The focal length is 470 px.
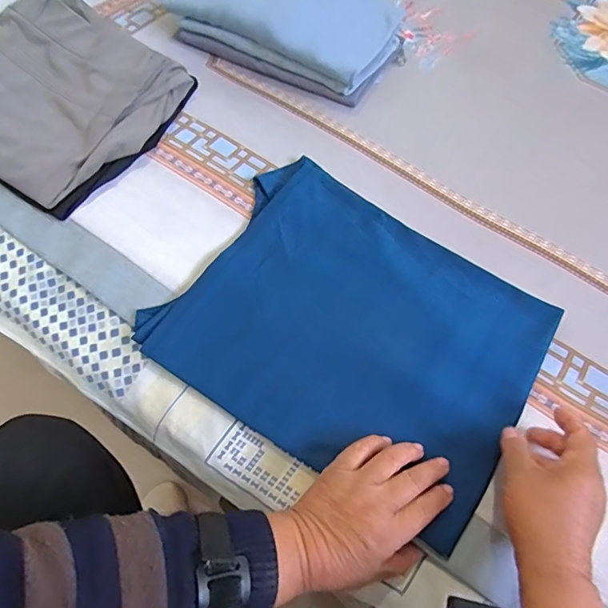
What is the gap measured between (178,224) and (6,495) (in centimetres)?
28.0

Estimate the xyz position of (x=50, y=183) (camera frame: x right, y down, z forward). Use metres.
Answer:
(-0.258, -0.123, 0.482)

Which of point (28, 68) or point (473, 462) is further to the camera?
point (28, 68)

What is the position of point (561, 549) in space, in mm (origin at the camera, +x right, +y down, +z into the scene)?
(167, 159, 307)

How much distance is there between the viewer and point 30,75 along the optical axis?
0.541 meters

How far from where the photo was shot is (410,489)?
36.4cm

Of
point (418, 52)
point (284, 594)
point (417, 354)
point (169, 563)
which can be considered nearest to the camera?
point (169, 563)

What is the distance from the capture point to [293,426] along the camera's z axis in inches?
16.81

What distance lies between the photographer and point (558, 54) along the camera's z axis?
710 millimetres

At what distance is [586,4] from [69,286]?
35.52 inches

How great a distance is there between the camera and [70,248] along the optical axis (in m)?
0.477

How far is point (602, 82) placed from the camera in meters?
0.691

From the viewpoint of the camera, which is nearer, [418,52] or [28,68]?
[28,68]

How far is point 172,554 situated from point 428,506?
190mm

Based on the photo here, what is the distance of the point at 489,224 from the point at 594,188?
8.37 inches

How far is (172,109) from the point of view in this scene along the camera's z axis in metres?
0.555

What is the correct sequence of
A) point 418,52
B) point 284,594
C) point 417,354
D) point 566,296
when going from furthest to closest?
point 418,52 → point 566,296 → point 417,354 → point 284,594

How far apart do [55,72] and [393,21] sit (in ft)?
1.404

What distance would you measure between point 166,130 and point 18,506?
40.3 centimetres

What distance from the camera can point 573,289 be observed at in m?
0.499

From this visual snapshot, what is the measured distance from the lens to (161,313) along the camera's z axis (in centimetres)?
44.6

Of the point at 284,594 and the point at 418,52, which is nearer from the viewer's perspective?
the point at 284,594

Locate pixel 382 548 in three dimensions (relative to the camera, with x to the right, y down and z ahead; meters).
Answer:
(0.057, 0.175, 0.340)
